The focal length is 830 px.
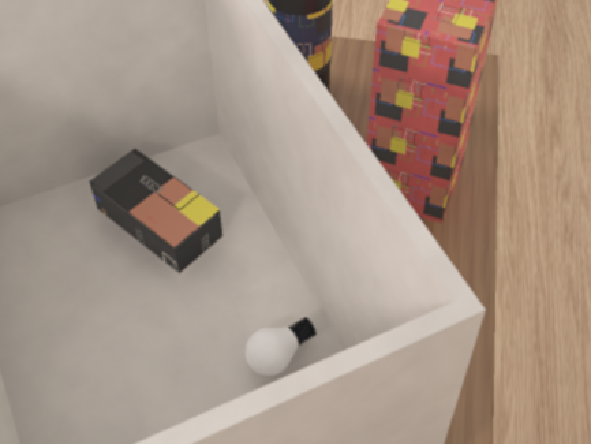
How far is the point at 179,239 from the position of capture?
66.4cm

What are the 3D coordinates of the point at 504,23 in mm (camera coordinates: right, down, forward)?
(495, -469, 1937)

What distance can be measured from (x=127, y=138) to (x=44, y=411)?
245 mm

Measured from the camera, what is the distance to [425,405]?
1.557 feet

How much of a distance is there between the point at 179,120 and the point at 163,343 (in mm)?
210

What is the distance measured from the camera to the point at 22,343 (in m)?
0.654

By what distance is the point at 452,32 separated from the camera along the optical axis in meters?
0.577

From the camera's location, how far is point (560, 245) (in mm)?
1542

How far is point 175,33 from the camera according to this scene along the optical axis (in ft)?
2.223

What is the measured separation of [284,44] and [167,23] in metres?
0.167

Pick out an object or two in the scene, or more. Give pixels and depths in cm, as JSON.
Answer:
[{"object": "box", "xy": [157, 209], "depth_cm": 68.3}, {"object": "bulb", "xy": [277, 346], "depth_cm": 61.3}]

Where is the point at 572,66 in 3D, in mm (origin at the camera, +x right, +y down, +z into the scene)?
(627, -351, 1845)

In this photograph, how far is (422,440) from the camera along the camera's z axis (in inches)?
20.40

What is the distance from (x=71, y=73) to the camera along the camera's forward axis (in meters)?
0.663
